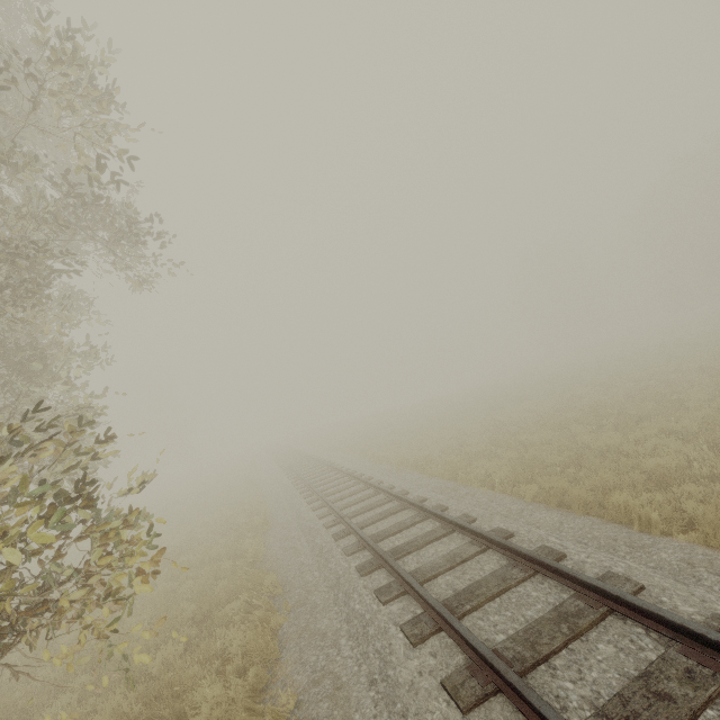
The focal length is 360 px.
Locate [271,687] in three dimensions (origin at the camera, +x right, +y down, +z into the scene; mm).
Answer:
(-1218, 4523, 4965)

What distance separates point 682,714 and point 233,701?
5281mm

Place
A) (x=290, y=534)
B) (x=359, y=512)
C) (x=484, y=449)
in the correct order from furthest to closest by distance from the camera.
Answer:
(x=484, y=449) → (x=290, y=534) → (x=359, y=512)

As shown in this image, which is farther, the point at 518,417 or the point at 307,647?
the point at 518,417

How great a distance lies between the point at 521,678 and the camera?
3189mm

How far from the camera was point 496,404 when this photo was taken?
23.1m

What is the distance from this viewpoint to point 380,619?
5.02m

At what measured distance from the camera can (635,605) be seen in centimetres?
362

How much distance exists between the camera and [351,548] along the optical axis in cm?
755

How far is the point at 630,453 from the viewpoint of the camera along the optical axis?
8.63 metres

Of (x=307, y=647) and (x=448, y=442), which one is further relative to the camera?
(x=448, y=442)

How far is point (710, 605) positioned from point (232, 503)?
18.1 meters

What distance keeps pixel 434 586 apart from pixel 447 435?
1265 centimetres

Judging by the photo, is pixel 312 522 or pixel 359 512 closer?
pixel 359 512

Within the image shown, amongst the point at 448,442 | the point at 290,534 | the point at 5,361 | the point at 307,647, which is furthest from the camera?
the point at 448,442

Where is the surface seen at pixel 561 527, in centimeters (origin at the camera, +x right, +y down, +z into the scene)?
(347, 287, 618)

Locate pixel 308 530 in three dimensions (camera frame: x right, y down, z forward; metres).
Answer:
(-1.42, 4.72, 9.97)
